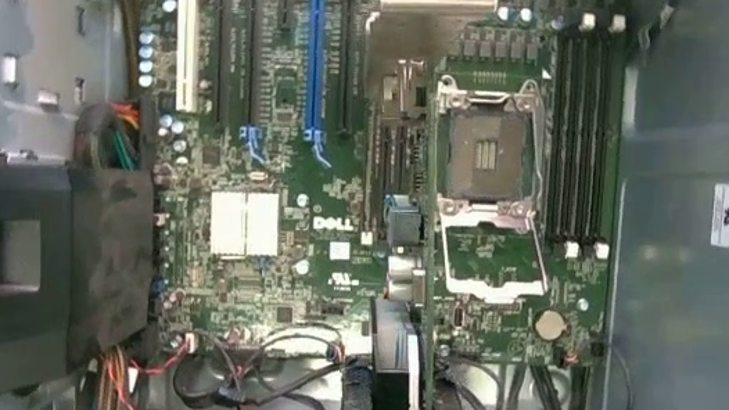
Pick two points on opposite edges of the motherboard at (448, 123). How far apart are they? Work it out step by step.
Physical size ≈ 30.7 cm
Edge pixels: (156, 111), (617, 130)
Apparent size = √((617 - 156)² + (130 - 111)²) = 461 px
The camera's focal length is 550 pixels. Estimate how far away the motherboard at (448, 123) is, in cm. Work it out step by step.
Distance from the camera = focal length · physical size / apparent size = 550 · 30.7 / 461 = 36.6 cm
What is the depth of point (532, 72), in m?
0.36
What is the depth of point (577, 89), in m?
0.36
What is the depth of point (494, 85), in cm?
36.2
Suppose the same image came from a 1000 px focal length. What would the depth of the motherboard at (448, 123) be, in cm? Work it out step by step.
Distance from the camera = focal length · physical size / apparent size = 1000 · 30.7 / 461 = 66.6 cm
